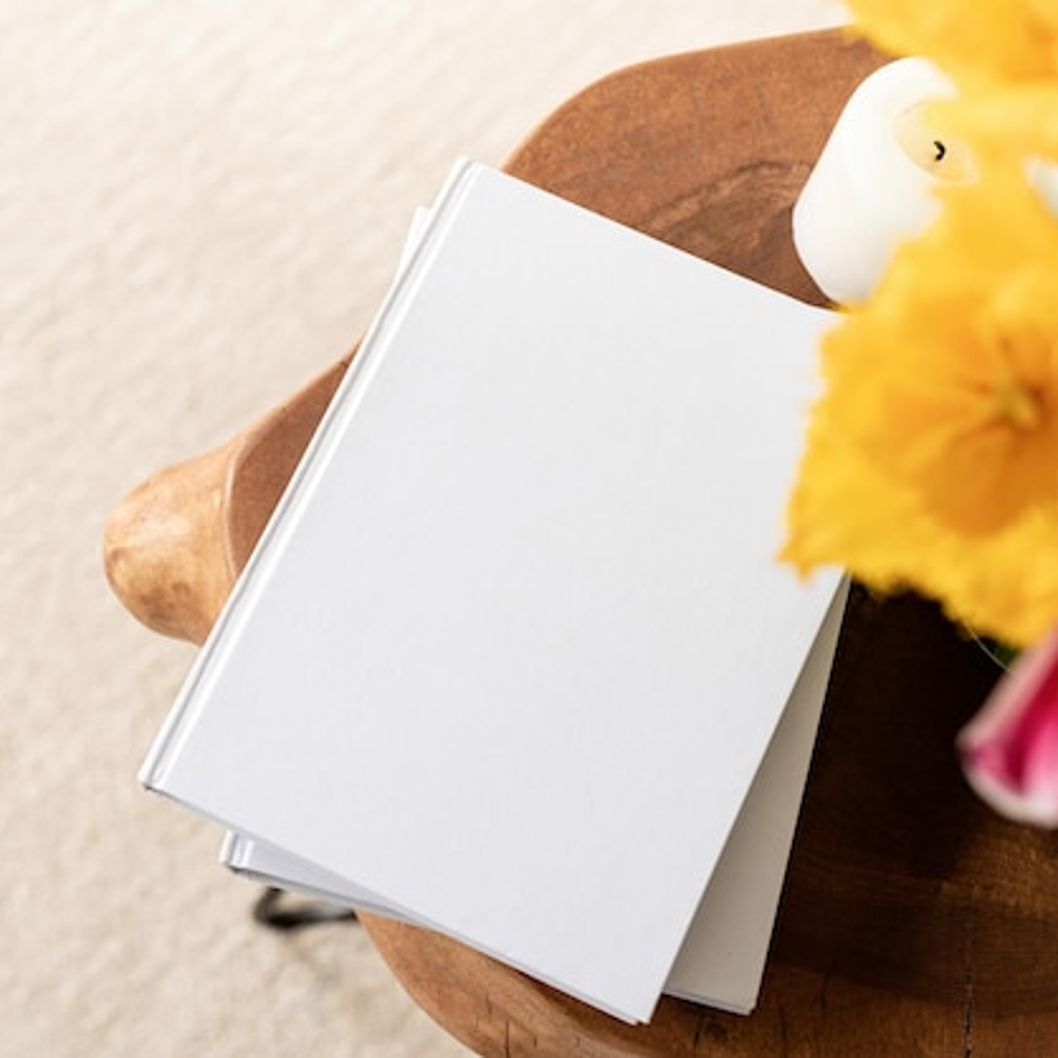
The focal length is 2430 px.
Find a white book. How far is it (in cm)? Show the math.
Location: (522, 598)
Opposite edges: (431, 925), (621, 226)
Span in the image = sqrt((621 - 431)**2 + (925 - 226)**2) = 724 px
Real span ~ 26.2 cm
Depth = focal length * real span / span in the image = 2430 * 26.2 / 724 = 87.9 cm
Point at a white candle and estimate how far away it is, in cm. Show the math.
Location: (877, 178)
Opposite edges: (826, 294), (930, 62)
Span in the image = sqrt((930 - 826)**2 + (294 - 62)**2) = 254 px
Real span ~ 9.3 cm
Depth = focal length * real span / span in the image = 2430 * 9.3 / 254 = 89.0 cm
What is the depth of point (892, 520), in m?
0.62
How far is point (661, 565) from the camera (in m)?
0.89
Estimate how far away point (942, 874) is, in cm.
92.3
